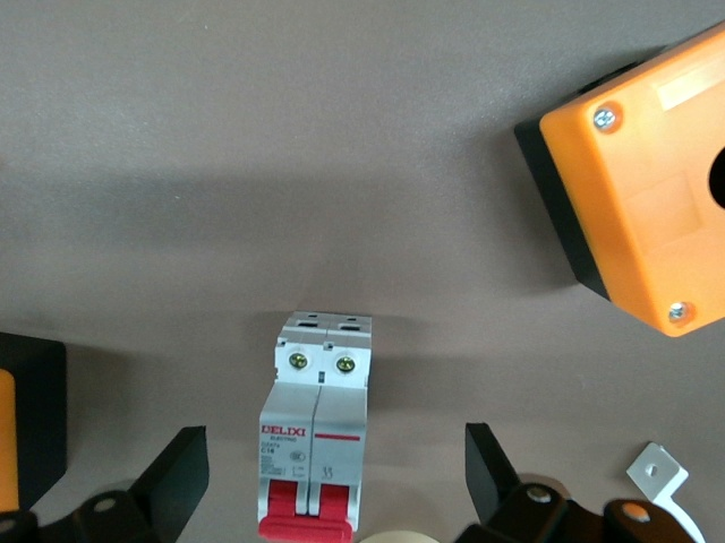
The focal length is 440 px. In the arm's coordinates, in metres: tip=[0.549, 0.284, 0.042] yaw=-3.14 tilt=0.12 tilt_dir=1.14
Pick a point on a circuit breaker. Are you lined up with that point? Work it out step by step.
Circuit breaker: at (318, 442)
Going straight down, the gripper lands at: (336, 432)
Error right in the image ≈ -0.004 m
Error up in the image ≈ 0.007 m, ignoring height (the point only appears below the landing spot because of the viewpoint)
Image right, in the arm's axes = (cos(yaw), sin(yaw)) = (cos(-3.14), sin(-3.14)) = (-1.000, -0.002)
Image up, in the arm's axes = (-sin(yaw), cos(yaw)) = (0.002, -1.000)
Move = error right · image right + error up · image up = -0.004 · (-1.000, -0.002) + 0.007 · (0.002, -1.000) = (0.004, -0.007) m
Target = tip + move = (0.549, 0.284) + (0.004, -0.007) = (0.553, 0.277) m
Length of the move = √(0.004² + (-0.007)²) = 0.008 m
Lined up (within 0.02 m)? 0.008 < 0.02, so yes
